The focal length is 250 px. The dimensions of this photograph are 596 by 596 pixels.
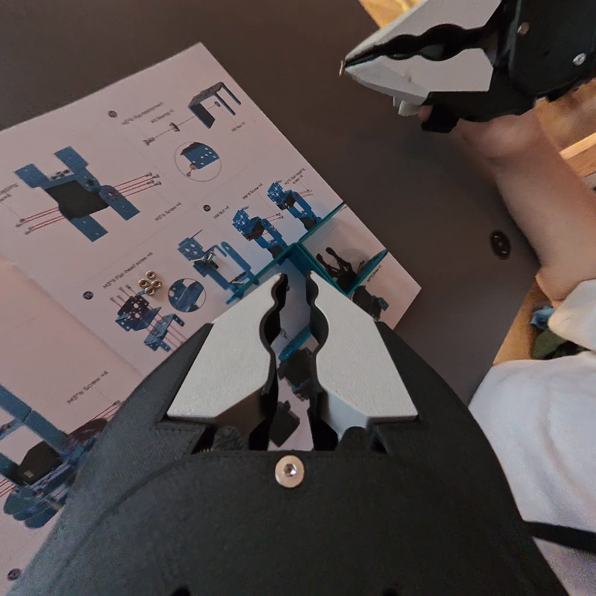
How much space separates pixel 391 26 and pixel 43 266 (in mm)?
277

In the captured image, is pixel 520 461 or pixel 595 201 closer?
pixel 520 461

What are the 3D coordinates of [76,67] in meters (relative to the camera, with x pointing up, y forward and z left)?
(0.160, 0.173, 0.153)

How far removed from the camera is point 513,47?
0.550 feet

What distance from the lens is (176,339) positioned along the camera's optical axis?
0.167 m

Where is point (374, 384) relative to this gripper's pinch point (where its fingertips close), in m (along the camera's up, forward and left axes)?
(-0.039, -0.081, -0.023)

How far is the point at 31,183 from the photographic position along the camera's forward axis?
154mm

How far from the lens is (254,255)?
7.65 inches

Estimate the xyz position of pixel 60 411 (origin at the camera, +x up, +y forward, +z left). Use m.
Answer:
(-0.060, 0.132, 0.126)

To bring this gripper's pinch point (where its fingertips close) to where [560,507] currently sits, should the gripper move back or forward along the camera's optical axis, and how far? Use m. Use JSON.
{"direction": "forward", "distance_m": 0.021}

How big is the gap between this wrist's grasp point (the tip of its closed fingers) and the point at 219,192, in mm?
98

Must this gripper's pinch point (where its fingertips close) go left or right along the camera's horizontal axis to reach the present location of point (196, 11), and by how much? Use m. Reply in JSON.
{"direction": "left", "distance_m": 0.084}

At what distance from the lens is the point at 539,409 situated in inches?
8.51

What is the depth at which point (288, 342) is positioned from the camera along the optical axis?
192mm

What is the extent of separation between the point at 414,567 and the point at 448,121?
0.269 m

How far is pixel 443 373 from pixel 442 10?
0.276 meters

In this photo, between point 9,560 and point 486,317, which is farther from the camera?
point 486,317

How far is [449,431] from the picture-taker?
6.0cm

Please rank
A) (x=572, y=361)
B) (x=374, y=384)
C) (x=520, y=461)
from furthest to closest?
1. (x=572, y=361)
2. (x=520, y=461)
3. (x=374, y=384)

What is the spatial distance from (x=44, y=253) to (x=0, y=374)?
7.0 cm

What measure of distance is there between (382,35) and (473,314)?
25.1 centimetres

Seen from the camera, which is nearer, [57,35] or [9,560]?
[9,560]

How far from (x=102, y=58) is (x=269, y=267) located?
192 mm

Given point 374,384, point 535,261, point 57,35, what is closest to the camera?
point 374,384

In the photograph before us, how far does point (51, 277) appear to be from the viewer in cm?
15.0

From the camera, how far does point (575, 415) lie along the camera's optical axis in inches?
7.83

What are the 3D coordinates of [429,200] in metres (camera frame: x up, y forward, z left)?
(0.103, 0.266, -0.140)
